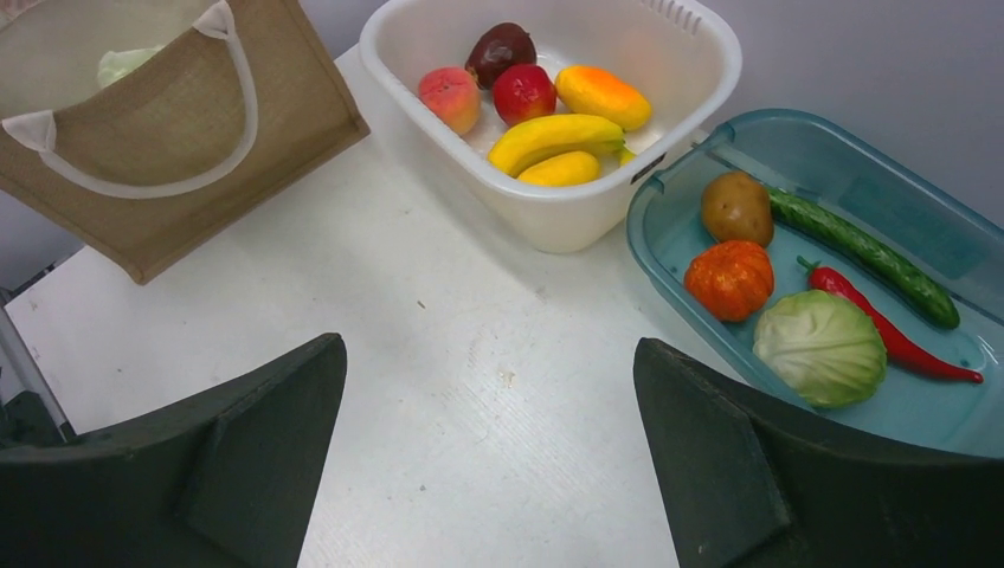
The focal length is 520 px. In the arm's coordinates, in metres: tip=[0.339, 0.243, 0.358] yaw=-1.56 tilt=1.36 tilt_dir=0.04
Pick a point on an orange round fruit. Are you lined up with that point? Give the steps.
Orange round fruit: pixel (729, 281)
Going straight down, the gripper lands at: (540, 487)
Error right in the image ≈ 0.178 m
Error up in the image ≈ 0.161 m
Image right, in the arm's axes = (cos(yaw), sin(yaw)) = (cos(-1.56), sin(-1.56)) = (0.011, -1.000)
Image up, in the arm's axes = (-sin(yaw), cos(yaw)) = (1.000, 0.011)
Move = error right * image right + error up * image up = 0.178 * (0.011, -1.000) + 0.161 * (1.000, 0.011) = (0.163, -0.176) m
New position = tip + move = (0.339, 0.243) + (0.163, -0.176) = (0.502, 0.067) m
Length of the move = sqrt(0.163^2 + (-0.176)^2) = 0.240 m
Lined up (within 0.02 m)? 0.240 >= 0.02, so no
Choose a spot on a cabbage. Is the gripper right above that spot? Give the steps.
Cabbage: pixel (819, 347)
Going straight down, the gripper lands at: (540, 487)
Error right in the image ≈ 0.230 m
Error up in the image ≈ 0.091 m
Image right, in the arm's axes = (cos(yaw), sin(yaw)) = (cos(-1.56), sin(-1.56)) = (0.011, -1.000)
Image up, in the arm's axes = (-sin(yaw), cos(yaw)) = (1.000, 0.011)
Move = error right * image right + error up * image up = 0.230 * (0.011, -1.000) + 0.091 * (1.000, 0.011) = (0.094, -0.229) m
New position = tip + move = (0.339, 0.243) + (0.094, -0.229) = (0.433, 0.014) m
Length of the move = sqrt(0.094^2 + (-0.229)^2) = 0.248 m
Lined up (within 0.02 m)? 0.248 >= 0.02, so no
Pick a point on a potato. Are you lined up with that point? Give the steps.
Potato: pixel (737, 207)
Going straight down, the gripper lands at: (540, 487)
Error right in the image ≈ 0.206 m
Error up in the image ≈ 0.248 m
Image right, in the arm's axes = (cos(yaw), sin(yaw)) = (cos(-1.56), sin(-1.56)) = (0.011, -1.000)
Image up, in the arm's axes = (-sin(yaw), cos(yaw)) = (1.000, 0.011)
Move = error right * image right + error up * image up = 0.206 * (0.011, -1.000) + 0.248 * (1.000, 0.011) = (0.250, -0.203) m
New position = tip + move = (0.339, 0.243) + (0.250, -0.203) = (0.589, 0.040) m
Length of the move = sqrt(0.250^2 + (-0.203)^2) = 0.322 m
Lined up (within 0.02 m)? 0.322 >= 0.02, so no
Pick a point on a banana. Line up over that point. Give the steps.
Banana: pixel (557, 136)
Going straight down, the gripper lands at: (540, 487)
Error right in the image ≈ 0.035 m
Error up in the image ≈ 0.345 m
Image right, in the arm's axes = (cos(yaw), sin(yaw)) = (cos(-1.56), sin(-1.56)) = (0.011, -1.000)
Image up, in the arm's axes = (-sin(yaw), cos(yaw)) = (1.000, 0.011)
Move = error right * image right + error up * image up = 0.035 * (0.011, -1.000) + 0.345 * (1.000, 0.011) = (0.345, -0.031) m
New position = tip + move = (0.339, 0.243) + (0.345, -0.031) = (0.684, 0.212) m
Length of the move = sqrt(0.345^2 + (-0.031)^2) = 0.346 m
Already lined up (within 0.02 m)? 0.346 >= 0.02, so no
